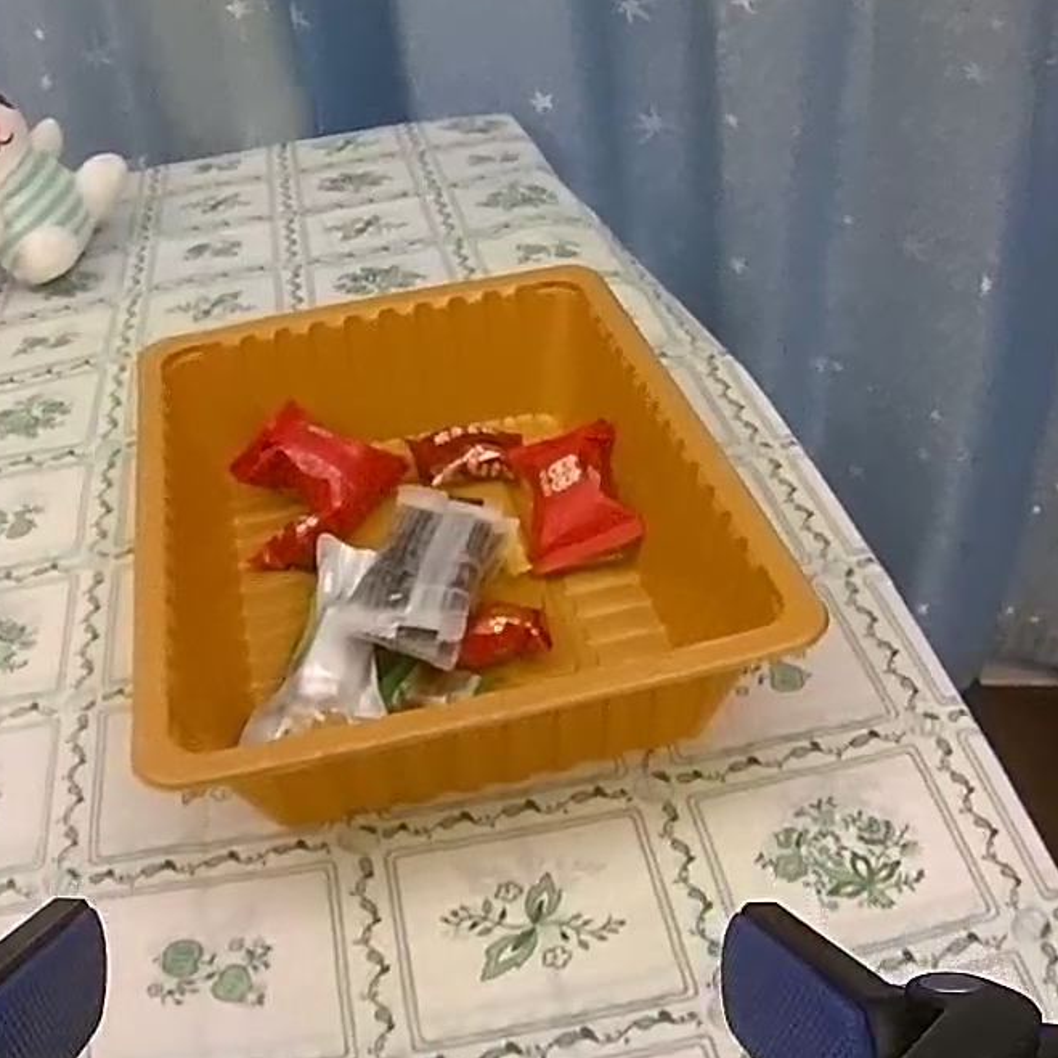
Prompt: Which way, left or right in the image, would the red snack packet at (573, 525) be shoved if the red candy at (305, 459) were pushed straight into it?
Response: right

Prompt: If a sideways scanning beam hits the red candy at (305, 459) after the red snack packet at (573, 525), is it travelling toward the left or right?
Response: left

